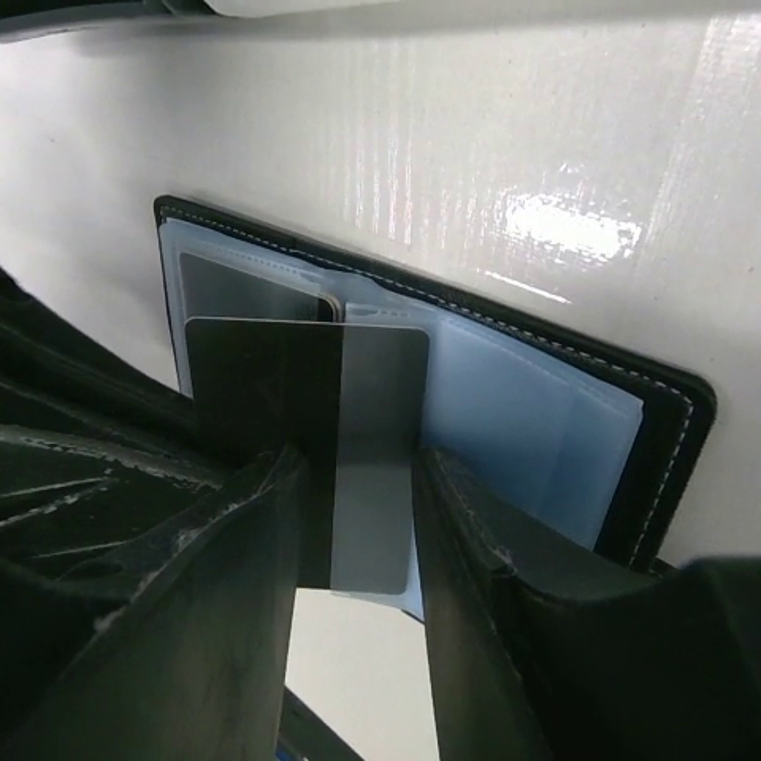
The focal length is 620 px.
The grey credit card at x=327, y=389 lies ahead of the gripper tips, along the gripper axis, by 0.008 metres.
